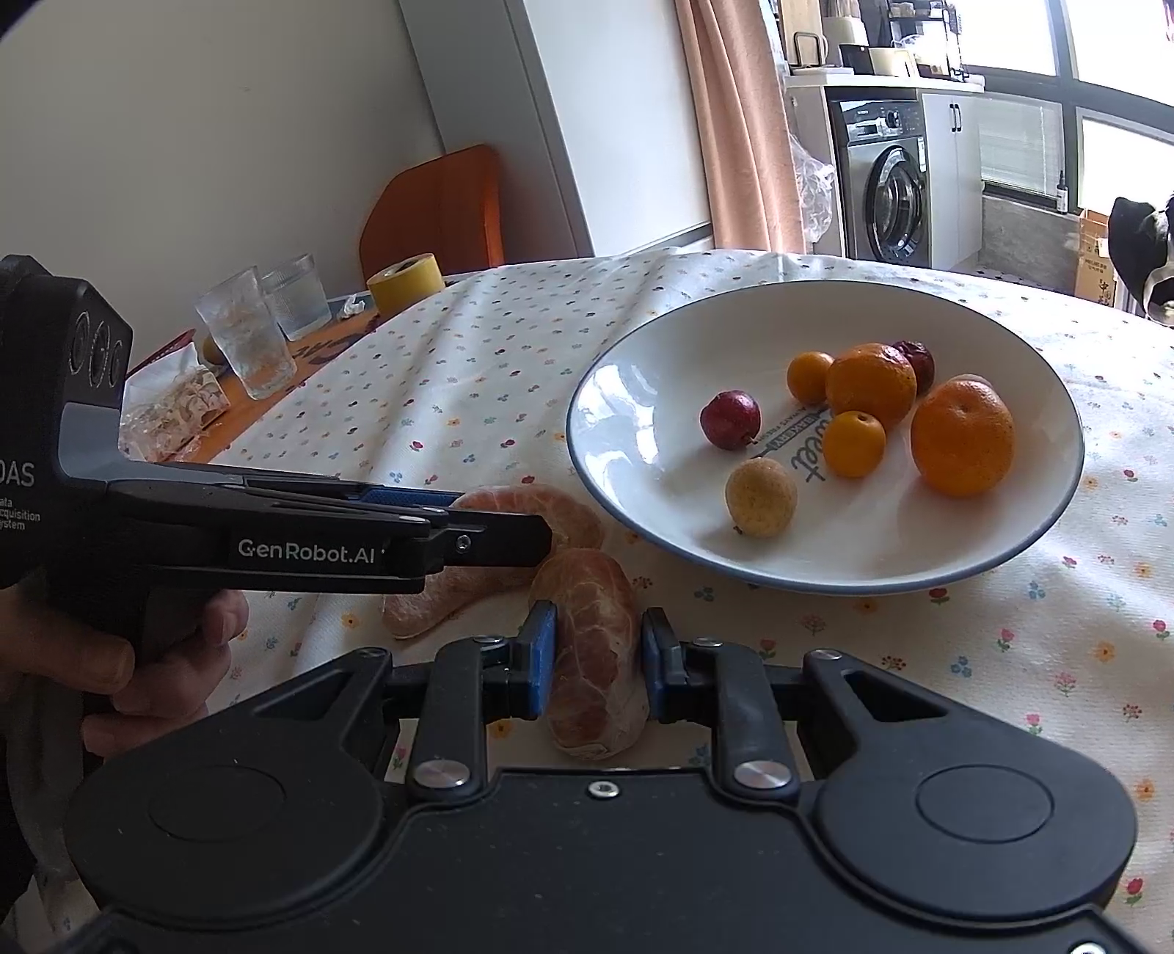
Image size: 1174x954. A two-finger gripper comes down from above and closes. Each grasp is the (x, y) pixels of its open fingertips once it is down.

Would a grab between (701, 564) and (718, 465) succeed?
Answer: No

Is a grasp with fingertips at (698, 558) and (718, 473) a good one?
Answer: No

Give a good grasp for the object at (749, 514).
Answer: [[674, 511], [850, 514]]

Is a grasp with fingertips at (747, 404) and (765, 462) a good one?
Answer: Yes

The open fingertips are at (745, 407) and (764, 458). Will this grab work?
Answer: Yes

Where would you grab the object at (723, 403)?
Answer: [[669, 440], [793, 427]]

